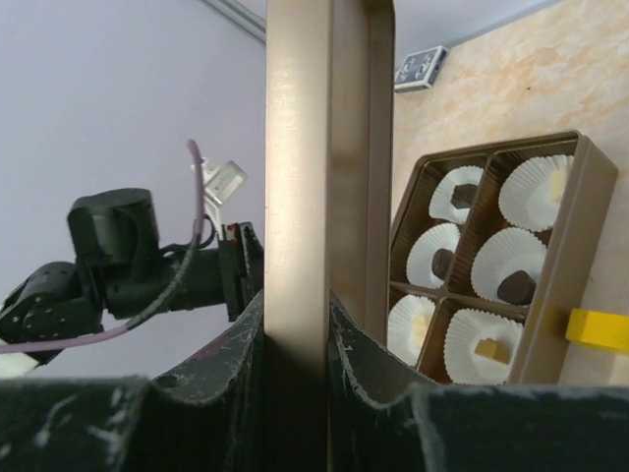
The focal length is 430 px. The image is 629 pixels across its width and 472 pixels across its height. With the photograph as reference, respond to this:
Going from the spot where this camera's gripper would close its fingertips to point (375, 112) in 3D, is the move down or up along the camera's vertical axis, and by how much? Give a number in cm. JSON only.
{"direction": "up", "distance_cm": 8.8}

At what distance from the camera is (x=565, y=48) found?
47.8 centimetres

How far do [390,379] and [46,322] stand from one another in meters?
0.372

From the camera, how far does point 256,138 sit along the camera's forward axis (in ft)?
2.855

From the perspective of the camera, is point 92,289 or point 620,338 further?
point 92,289

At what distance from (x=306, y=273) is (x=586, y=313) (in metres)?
0.306

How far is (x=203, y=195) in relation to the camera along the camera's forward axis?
39.9 centimetres

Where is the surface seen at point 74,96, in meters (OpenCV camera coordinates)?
(-0.406, -0.235, 0.709)

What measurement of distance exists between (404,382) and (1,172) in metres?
0.795

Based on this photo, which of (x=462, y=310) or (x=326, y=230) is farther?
(x=462, y=310)

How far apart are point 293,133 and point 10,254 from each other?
76.0cm

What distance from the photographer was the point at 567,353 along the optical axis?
344 millimetres

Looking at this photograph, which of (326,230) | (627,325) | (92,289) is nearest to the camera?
(326,230)

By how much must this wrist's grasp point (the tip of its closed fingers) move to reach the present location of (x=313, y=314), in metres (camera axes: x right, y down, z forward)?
(0.005, -0.003, -0.048)

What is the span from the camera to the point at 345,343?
9.5cm

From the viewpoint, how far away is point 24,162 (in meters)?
0.680

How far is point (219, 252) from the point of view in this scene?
0.393m

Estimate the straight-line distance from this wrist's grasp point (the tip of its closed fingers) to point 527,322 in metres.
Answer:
0.239

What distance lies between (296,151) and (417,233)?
0.430 m

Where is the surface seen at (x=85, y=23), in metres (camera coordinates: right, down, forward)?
(-0.387, -0.360, 0.710)

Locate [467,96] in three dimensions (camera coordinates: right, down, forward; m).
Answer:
(0.209, -0.190, 0.582)

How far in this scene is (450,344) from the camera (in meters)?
0.404

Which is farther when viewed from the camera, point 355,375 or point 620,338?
point 620,338

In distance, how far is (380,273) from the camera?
0.236m

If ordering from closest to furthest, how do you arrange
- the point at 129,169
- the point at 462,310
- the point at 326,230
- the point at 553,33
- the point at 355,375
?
the point at 355,375 < the point at 326,230 < the point at 462,310 < the point at 553,33 < the point at 129,169

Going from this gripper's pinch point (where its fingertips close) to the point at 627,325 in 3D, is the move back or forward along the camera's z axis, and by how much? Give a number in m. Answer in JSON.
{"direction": "forward", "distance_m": 0.147}

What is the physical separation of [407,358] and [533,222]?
0.188m
